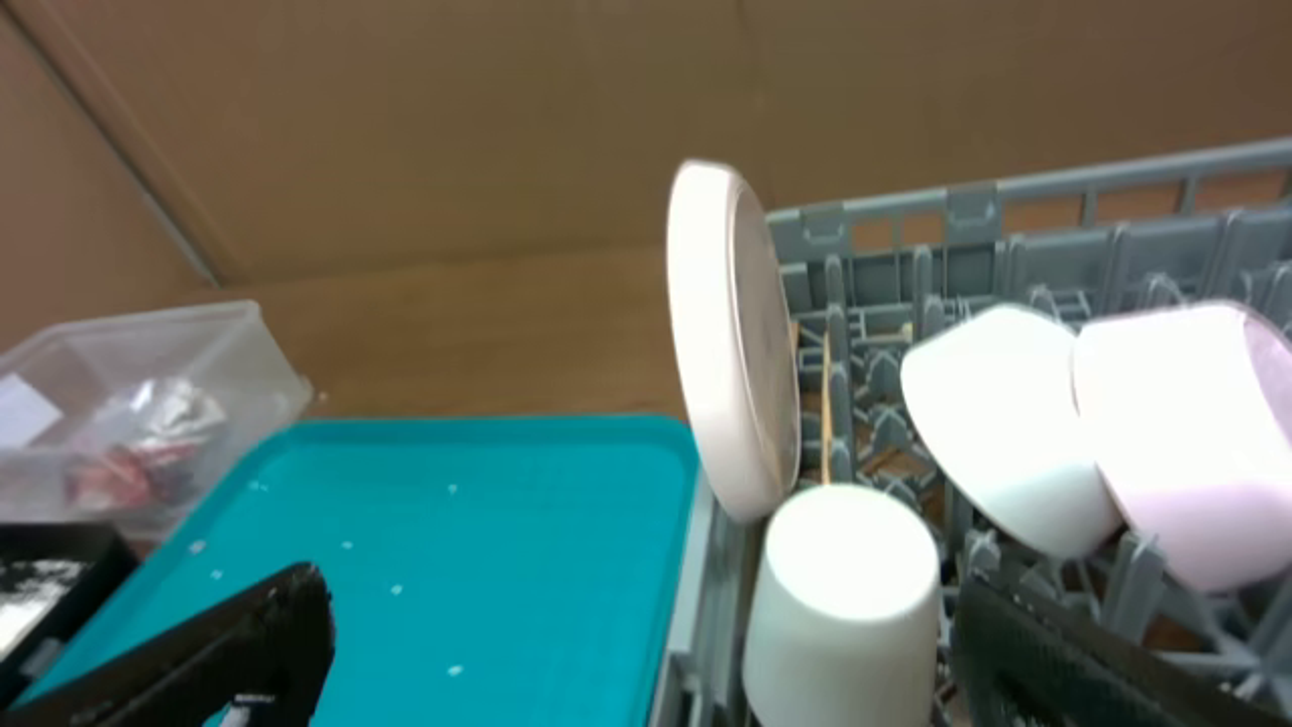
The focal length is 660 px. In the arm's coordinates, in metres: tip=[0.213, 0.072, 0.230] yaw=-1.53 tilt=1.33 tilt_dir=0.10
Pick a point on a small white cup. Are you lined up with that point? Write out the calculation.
Small white cup: pixel (840, 645)
Going straight down, the gripper lands: below the image
Offset right in the image ~ 0.032 m
Offset up in the image ~ 0.053 m
Image right, in the arm's axes = (cos(yaw), sin(yaw)) = (cos(-1.53), sin(-1.53)) = (0.041, -0.999)
Image up, in the arm's axes = (-sin(yaw), cos(yaw)) = (0.999, 0.041)
Move = offset right * image right + offset up * image up = 0.032 * (0.041, -0.999) + 0.053 * (0.999, 0.041) = (0.054, -0.030) m
Goal = tip + move = (0.213, 0.072) + (0.054, -0.030) = (0.267, 0.042) m
Length of the move = sqrt(0.054**2 + (-0.030)**2) = 0.062 m
Lined up (within 0.02 m)? 0.062 >= 0.02, so no
